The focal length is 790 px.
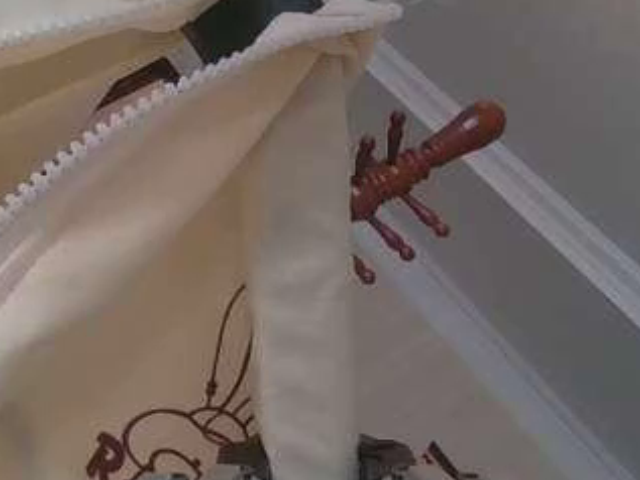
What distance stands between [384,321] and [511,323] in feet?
2.165

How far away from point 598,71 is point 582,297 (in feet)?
3.012

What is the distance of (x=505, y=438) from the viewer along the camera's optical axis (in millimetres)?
3678

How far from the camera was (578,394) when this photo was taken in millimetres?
3538

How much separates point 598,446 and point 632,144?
5.152 ft

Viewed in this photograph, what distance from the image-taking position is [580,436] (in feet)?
11.964

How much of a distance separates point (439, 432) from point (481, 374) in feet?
1.235

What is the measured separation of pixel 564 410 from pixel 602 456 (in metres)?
0.261

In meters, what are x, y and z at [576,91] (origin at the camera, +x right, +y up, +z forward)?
(0.872, 0.504, 2.779)

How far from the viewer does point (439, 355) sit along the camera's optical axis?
12.961ft

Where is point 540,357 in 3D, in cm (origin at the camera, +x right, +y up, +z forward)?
(100.8, -54.7, 368.1)

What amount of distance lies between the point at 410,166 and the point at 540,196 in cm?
178.1

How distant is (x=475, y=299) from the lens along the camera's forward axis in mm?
3978

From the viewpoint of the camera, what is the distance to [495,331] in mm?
3945

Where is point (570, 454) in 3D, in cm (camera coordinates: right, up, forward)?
(113.3, -97.9, 361.3)

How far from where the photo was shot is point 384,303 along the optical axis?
4.150m

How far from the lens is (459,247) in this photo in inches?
149.77

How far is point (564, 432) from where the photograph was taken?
3.681 meters
